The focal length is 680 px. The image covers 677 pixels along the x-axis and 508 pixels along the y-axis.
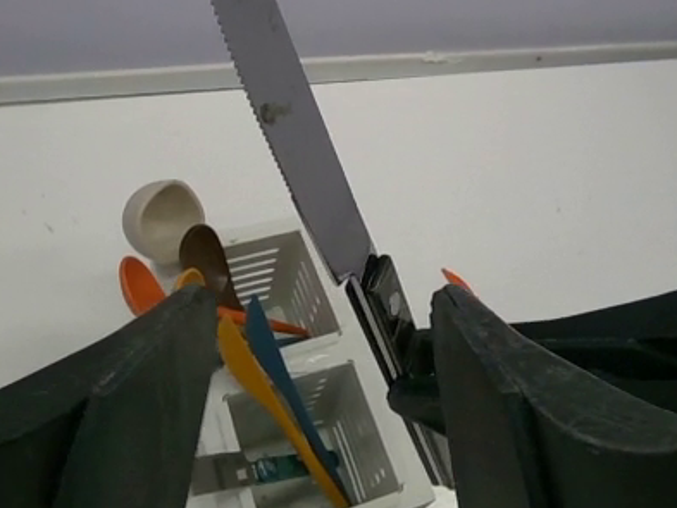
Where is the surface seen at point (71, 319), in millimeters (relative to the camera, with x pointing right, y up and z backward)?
(-198, -48, -504)

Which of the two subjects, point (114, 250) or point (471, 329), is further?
point (114, 250)

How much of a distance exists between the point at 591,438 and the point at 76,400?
0.194 feet

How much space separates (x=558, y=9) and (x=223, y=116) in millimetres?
418

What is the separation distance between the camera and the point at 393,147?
2.169 feet

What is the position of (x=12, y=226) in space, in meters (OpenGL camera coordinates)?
(-0.257, 0.022, -0.533)

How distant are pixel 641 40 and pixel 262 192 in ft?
1.889

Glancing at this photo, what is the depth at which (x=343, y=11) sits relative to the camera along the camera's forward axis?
2.227 feet

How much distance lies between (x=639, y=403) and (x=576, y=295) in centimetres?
56.0

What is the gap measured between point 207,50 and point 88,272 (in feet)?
0.897

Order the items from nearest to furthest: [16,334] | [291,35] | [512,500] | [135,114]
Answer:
1. [512,500]
2. [16,334]
3. [135,114]
4. [291,35]

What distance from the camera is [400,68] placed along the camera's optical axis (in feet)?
2.414

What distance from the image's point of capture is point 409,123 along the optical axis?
68.3cm

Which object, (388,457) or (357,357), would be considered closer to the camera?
(388,457)

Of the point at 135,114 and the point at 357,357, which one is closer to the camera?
the point at 357,357

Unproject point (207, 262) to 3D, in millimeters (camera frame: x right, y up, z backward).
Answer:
(-75, -5, -390)

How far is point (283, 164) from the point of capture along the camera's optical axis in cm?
12.2

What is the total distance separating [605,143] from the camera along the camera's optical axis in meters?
0.728

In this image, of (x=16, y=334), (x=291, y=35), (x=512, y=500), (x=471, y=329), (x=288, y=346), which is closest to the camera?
(x=512, y=500)

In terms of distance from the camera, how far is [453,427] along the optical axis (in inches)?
5.01

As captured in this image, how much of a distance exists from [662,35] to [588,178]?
1.044ft

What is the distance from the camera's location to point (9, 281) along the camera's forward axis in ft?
1.670

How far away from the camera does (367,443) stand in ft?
1.285
